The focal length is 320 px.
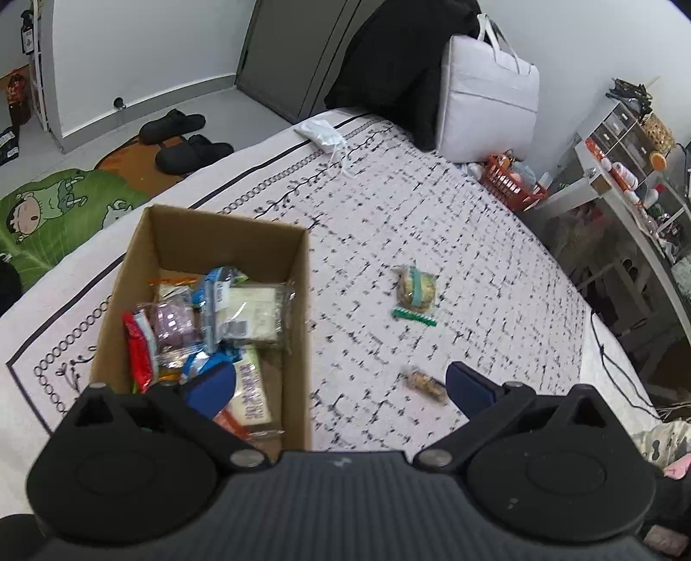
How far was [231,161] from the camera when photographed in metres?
0.415

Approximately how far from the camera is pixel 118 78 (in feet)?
2.601

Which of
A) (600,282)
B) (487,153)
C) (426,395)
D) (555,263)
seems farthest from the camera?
(600,282)

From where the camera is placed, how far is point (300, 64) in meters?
1.120

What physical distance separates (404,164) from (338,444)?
1.569 ft

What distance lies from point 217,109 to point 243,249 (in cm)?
126.9

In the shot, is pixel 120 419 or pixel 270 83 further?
pixel 270 83

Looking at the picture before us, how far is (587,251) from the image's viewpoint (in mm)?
780

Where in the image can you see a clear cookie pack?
[416, 288]

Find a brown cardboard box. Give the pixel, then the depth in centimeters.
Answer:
(298,276), 28.0 centimeters

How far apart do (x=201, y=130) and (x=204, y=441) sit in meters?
1.339

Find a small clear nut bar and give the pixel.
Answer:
(422, 383)

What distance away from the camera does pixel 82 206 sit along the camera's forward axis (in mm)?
741

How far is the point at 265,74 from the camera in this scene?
4.051 feet

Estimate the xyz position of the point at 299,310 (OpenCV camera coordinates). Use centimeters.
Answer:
(-3.4, 1.9, 25.8)

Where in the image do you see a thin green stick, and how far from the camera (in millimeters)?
(413, 316), 391 millimeters

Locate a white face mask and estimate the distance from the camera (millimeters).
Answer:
[322,132], 474 millimeters

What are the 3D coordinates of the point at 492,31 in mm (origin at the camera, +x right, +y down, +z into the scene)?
(349, -594, 503)

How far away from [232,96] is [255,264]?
1409 mm

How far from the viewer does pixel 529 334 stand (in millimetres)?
448

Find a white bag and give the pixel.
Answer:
(488,99)

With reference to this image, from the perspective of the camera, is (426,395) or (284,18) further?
(284,18)

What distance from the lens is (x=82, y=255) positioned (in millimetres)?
276
